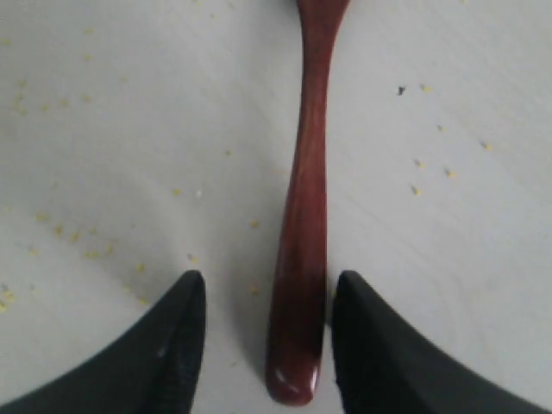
Give the depth of the wooden spoon at (304, 216) relative to the camera. In m, please. Just the number.
0.120

What's the distance to pixel (155, 273) from the camera position? In m, please. Just the number.
0.129

Not the pixel distance, the real one: how far is pixel (259, 261) from the wooden spoon at (304, 216)? In m, please. Just the number.
0.022

Estimate the camera's range to pixel (442, 79). In m, please. Just the number.
0.142

